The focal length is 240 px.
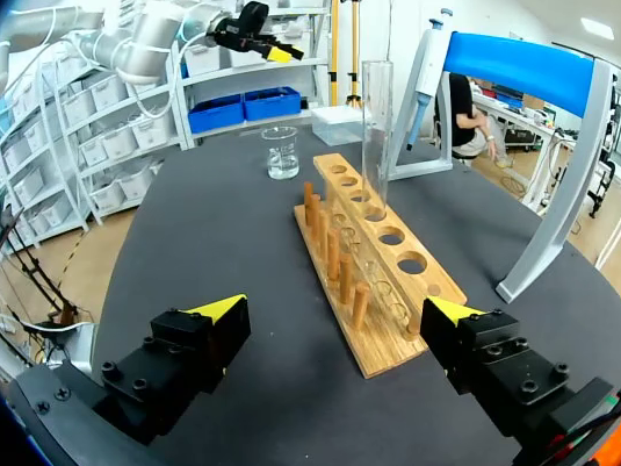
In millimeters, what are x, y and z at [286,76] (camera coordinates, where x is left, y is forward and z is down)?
(265, 1951, -1451)

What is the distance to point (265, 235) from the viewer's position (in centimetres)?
32.6

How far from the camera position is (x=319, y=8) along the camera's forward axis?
1207mm

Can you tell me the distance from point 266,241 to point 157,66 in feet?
1.366

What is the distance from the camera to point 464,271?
0.794 feet

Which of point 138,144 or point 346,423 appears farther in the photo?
point 138,144

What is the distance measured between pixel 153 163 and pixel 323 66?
1.757 meters

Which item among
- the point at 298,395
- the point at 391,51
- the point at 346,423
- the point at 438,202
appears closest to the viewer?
the point at 346,423

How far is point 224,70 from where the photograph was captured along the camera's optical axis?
53.61 inches

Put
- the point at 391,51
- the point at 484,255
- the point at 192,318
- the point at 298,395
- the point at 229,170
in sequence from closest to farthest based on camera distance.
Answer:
the point at 192,318, the point at 298,395, the point at 484,255, the point at 229,170, the point at 391,51

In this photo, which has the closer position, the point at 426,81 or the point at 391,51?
the point at 426,81

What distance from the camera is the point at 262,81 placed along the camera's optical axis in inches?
76.07

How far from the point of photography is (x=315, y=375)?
7.17 inches

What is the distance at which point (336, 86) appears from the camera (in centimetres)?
154.1

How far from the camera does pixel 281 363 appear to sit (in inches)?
7.61

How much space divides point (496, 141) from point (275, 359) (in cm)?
213.7

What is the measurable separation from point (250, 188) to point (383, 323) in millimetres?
323

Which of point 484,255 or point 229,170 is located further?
point 229,170

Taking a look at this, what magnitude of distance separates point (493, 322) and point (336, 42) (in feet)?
6.069

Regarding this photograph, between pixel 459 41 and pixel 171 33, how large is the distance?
1.649ft

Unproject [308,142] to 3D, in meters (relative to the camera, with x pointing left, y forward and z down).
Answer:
(0.009, 0.578, -0.223)

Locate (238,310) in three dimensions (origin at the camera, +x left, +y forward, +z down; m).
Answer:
(0.033, 0.103, 0.035)

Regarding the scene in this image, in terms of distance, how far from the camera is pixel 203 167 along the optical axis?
0.520 m
